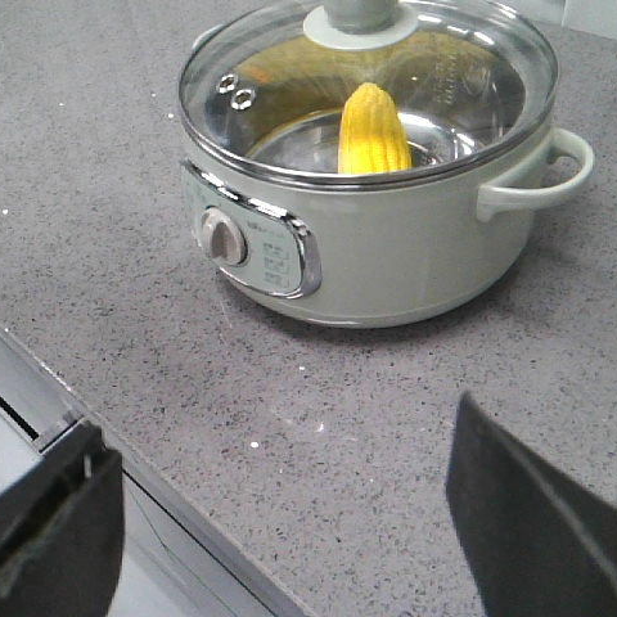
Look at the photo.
### Tell me the gap between the fingertips and the corn at (x=373, y=147). (Unit: inches) Round it. Don't use digits.
thirteen inches

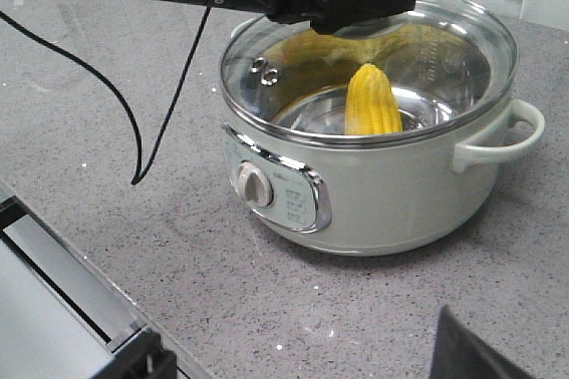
### Tell me the gap between the fingertips and the corn at (x=372, y=114). (Unit: inches) Round it. Don't use digits.
thirteen inches

